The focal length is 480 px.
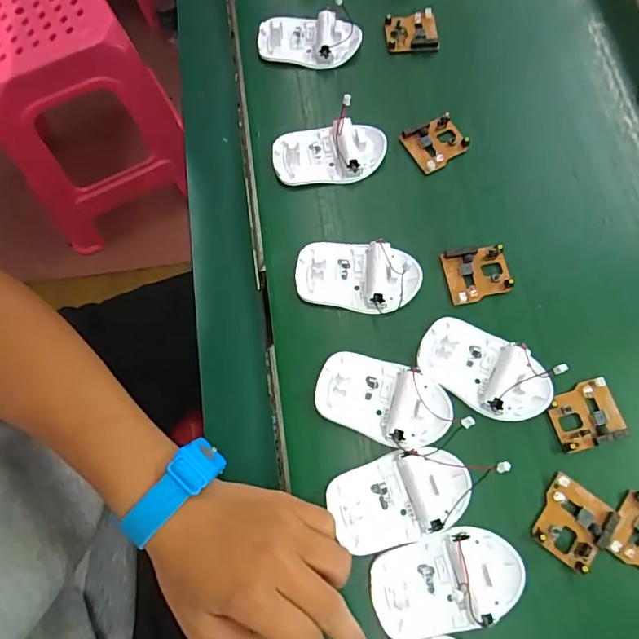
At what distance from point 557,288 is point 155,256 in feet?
3.872

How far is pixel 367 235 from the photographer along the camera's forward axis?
0.397 m

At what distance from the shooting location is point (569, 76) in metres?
0.452

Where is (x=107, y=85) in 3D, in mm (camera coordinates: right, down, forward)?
(-417, -460, 950)

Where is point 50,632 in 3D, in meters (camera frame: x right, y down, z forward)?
(-0.206, 0.239, 0.370)

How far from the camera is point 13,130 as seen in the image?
3.141 ft

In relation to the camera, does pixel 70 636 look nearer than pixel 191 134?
Yes

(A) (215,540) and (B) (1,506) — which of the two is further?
(B) (1,506)

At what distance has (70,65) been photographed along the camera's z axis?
917 millimetres

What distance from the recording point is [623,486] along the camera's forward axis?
34.0 cm

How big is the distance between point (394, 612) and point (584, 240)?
0.324 m

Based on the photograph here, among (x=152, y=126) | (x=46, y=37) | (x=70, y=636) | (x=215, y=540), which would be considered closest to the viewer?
(x=215, y=540)

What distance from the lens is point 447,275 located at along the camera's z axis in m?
0.391

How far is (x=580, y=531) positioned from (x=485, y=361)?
0.423ft

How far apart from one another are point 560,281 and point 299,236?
216 millimetres

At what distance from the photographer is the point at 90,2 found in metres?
0.927

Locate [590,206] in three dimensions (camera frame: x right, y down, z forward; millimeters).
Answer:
(235, -98, 420)

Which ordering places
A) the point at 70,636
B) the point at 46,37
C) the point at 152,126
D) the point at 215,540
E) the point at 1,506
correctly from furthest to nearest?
the point at 152,126, the point at 46,37, the point at 70,636, the point at 1,506, the point at 215,540

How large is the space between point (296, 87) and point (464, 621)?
0.448 m

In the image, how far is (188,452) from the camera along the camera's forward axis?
296 mm

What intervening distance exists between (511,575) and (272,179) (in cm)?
35.0

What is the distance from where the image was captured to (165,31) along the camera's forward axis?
59.09 inches
